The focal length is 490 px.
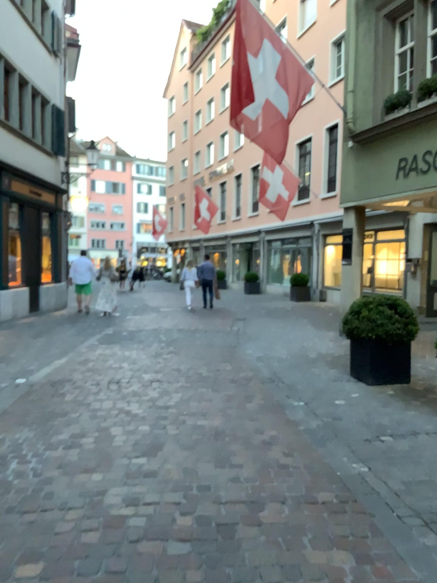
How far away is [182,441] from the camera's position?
3.52 meters

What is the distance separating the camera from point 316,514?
2588 millimetres

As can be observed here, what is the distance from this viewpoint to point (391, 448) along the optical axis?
3594 millimetres

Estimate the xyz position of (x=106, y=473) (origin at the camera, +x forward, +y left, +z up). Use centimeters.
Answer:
(297, 67, -114)

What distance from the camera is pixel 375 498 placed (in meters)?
2.83

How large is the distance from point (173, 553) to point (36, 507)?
83 cm

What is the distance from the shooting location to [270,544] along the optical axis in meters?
2.29

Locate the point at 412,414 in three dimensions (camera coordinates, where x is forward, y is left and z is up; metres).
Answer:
(4.36, -1.73, -1.15)

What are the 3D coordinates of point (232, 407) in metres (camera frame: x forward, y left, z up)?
(4.41, -0.13, -1.10)

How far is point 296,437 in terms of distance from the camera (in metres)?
3.75

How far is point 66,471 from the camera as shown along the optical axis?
300 centimetres

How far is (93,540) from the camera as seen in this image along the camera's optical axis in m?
2.26

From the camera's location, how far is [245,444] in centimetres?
354

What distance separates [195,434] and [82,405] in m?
1.26
